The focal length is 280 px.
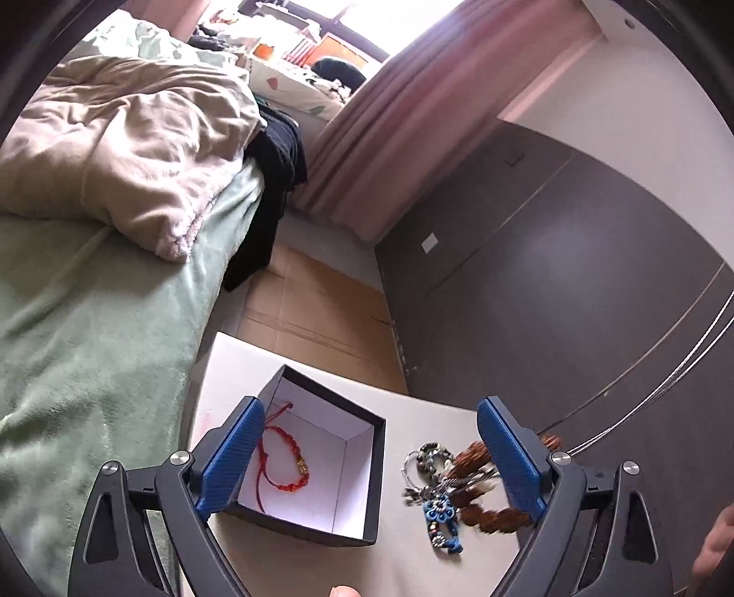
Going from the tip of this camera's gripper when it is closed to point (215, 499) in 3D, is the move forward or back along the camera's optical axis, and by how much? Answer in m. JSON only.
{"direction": "back", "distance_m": 0.069}

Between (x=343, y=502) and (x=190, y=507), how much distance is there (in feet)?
0.636

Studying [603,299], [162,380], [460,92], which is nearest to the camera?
[162,380]

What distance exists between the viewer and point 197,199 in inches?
11.89

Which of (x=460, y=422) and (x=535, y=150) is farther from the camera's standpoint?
(x=535, y=150)

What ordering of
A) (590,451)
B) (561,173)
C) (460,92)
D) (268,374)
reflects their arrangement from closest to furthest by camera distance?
1. (268,374)
2. (590,451)
3. (561,173)
4. (460,92)

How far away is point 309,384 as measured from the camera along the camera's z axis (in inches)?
8.76

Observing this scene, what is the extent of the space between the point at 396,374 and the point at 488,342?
0.408 m

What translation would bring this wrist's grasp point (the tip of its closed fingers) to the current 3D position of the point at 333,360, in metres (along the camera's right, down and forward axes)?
(-0.122, 0.108, 0.841)

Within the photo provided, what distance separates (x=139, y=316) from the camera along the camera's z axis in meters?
0.194

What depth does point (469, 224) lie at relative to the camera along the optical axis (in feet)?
3.817

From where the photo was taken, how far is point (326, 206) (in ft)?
4.845

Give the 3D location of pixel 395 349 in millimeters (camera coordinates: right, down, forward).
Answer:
(118, 134, 1252)

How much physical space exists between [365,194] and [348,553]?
157.5 centimetres

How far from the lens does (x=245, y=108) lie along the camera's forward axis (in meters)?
0.455

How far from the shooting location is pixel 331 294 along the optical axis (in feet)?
3.962

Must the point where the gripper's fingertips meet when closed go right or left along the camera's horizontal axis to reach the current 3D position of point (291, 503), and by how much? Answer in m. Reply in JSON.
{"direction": "left", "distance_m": 0.063}

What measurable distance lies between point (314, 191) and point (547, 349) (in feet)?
4.279

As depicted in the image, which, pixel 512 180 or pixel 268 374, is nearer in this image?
pixel 268 374

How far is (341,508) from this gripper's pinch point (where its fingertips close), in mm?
147

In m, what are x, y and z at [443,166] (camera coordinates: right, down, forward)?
(0.413, -0.851, 1.370)

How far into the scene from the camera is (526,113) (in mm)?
1075

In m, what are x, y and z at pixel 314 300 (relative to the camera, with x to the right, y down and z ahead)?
(-0.218, -0.076, 1.117)

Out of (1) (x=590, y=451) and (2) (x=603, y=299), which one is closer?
(1) (x=590, y=451)

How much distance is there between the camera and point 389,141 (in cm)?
125.1

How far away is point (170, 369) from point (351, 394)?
0.195 meters

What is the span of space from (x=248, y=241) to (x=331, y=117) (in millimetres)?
934
